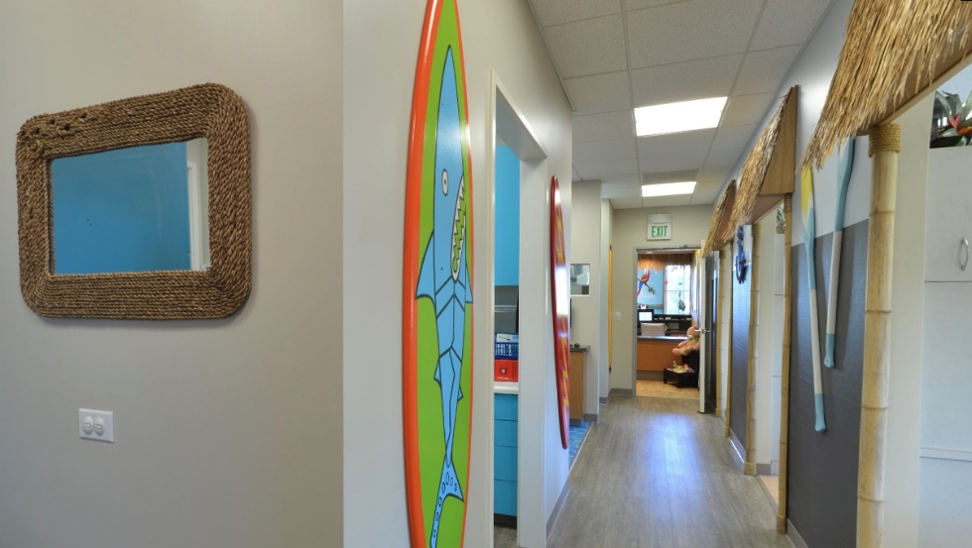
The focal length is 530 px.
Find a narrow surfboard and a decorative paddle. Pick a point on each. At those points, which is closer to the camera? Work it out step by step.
Narrow surfboard: at (560, 310), depth ≈ 367.8 cm
Decorative paddle: at (811, 273), depth ≈ 292.1 cm
Depths: 292.1 < 367.8
Answer: decorative paddle
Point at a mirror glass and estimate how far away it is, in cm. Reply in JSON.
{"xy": [132, 209], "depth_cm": 174.5}
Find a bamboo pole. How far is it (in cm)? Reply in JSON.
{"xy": [786, 367], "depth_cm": 336.6}
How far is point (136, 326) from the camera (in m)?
1.685
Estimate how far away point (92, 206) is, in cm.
179.4
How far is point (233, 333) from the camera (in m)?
1.545
